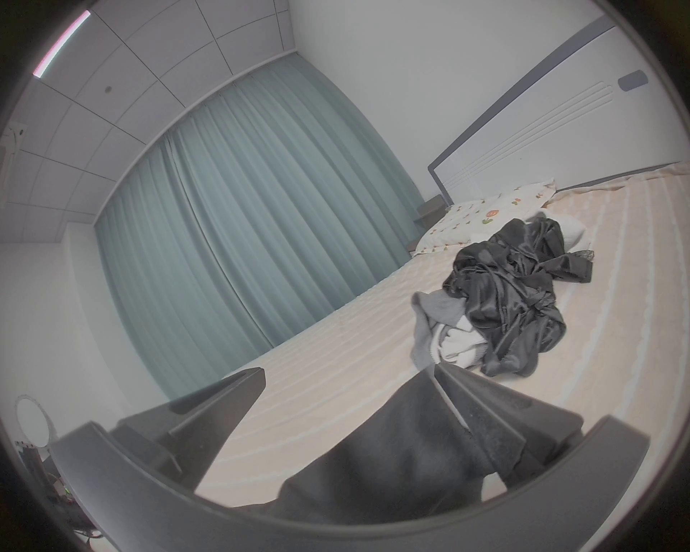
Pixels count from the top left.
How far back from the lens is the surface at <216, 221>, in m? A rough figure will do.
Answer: Seen from the camera, the surface at <216, 221> lies at a depth of 1.32 m.
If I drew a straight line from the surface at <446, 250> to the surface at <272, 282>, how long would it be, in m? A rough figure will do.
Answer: Taking depth into account, the surface at <446, 250> and the surface at <272, 282> are 1.20 m apart.
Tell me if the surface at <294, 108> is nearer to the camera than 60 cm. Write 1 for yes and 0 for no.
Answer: 0
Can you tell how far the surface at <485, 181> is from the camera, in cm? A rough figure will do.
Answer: The z-distance from the camera to the surface at <485, 181> is 75 cm.
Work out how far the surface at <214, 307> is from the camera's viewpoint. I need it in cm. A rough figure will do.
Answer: The surface at <214, 307> is at a depth of 137 cm.
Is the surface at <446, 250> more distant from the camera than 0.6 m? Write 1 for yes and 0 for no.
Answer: 1
